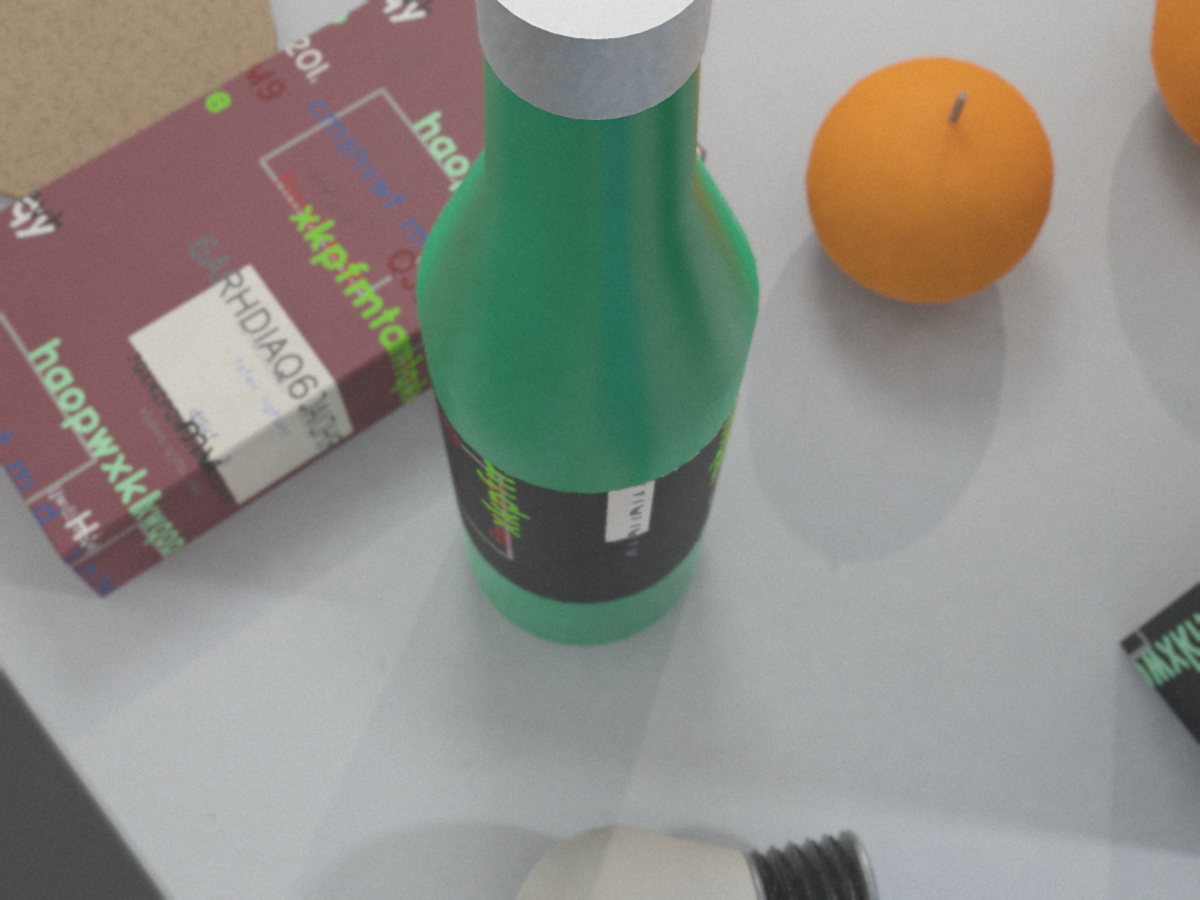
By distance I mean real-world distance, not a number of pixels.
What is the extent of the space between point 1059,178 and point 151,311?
9.82 inches

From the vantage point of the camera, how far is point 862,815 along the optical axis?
380 mm

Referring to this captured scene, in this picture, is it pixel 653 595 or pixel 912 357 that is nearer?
pixel 653 595

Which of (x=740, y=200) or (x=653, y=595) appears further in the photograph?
(x=740, y=200)

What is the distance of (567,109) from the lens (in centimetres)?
19.8

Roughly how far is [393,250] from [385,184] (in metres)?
0.02

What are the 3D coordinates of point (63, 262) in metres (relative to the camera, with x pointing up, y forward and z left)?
(0.046, 0.390, 0.133)

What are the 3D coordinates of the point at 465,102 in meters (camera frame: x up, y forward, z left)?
(0.090, 0.408, 0.035)

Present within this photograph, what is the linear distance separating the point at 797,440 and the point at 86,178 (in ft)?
0.64

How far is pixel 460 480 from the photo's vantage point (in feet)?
1.05

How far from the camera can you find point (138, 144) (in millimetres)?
402

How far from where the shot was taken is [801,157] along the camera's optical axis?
44.5 centimetres

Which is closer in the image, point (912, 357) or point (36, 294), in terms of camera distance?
point (36, 294)

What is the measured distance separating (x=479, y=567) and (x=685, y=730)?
65 millimetres

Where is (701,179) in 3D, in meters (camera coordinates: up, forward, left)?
(0.041, 0.242, -0.016)

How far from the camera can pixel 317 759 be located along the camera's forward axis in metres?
0.38

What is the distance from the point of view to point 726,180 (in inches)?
17.40

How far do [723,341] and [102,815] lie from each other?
987 mm

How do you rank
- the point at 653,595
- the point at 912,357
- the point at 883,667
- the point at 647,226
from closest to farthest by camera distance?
the point at 647,226 < the point at 653,595 < the point at 883,667 < the point at 912,357

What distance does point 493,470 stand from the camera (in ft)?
0.95

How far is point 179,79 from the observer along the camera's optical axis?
44.6 cm

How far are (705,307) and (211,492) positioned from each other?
0.578 feet

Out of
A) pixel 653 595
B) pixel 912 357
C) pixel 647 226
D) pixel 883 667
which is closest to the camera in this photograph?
pixel 647 226
